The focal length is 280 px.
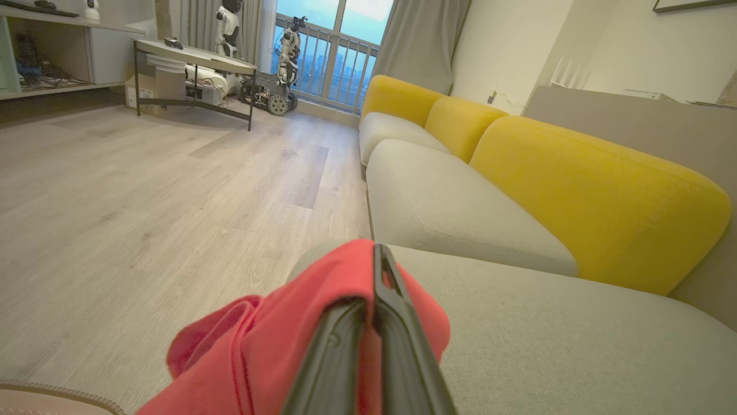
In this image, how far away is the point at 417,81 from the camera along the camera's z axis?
132.29 inches

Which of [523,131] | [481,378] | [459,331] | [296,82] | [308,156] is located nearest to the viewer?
[481,378]

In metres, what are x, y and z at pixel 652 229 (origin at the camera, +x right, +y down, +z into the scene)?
(0.762, 0.056, 0.755)

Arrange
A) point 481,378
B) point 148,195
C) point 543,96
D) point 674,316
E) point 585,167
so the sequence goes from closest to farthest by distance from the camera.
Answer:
point 481,378 < point 674,316 < point 585,167 < point 148,195 < point 543,96

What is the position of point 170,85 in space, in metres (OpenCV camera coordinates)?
(-1.422, -0.889, 2.041)

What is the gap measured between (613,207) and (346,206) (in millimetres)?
1106

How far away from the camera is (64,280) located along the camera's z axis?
2.341ft

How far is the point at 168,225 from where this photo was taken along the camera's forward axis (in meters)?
1.02

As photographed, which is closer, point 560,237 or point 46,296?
point 46,296

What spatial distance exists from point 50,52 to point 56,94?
1.173 ft

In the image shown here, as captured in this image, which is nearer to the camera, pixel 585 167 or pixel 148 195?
pixel 585 167

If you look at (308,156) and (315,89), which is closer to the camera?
(308,156)

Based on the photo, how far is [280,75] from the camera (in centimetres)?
306.5

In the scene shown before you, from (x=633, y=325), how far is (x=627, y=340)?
7.8 cm

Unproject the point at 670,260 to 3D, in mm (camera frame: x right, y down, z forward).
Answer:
(832, 143, 770)

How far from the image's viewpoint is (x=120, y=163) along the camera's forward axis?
1.30 meters

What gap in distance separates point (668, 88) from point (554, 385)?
167.9 cm

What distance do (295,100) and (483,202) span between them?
300.3cm

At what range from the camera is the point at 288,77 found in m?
3.12

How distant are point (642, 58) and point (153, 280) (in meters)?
2.34

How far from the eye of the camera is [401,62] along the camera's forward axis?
3330 millimetres

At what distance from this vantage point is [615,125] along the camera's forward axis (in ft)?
3.92

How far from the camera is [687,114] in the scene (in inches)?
36.75
